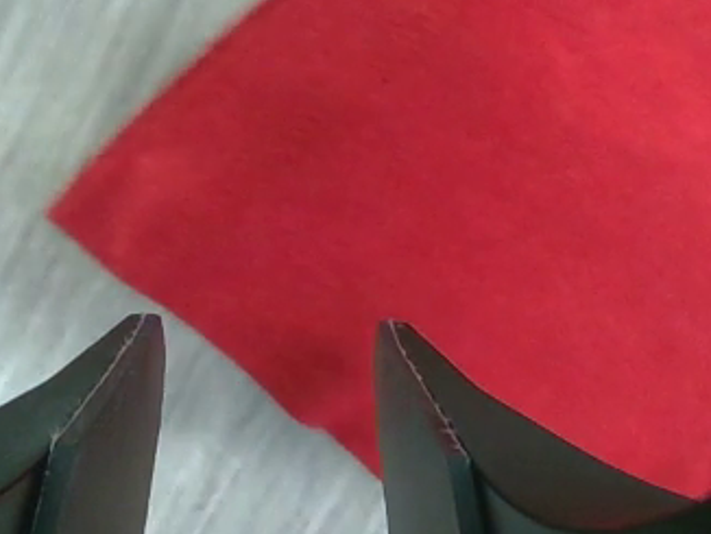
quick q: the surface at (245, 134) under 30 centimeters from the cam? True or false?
True
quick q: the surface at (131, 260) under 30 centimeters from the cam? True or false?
True
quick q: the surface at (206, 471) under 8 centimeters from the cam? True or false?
False
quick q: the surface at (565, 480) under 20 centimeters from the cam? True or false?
True
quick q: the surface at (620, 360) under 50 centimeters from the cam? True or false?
True
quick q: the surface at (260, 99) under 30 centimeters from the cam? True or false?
True
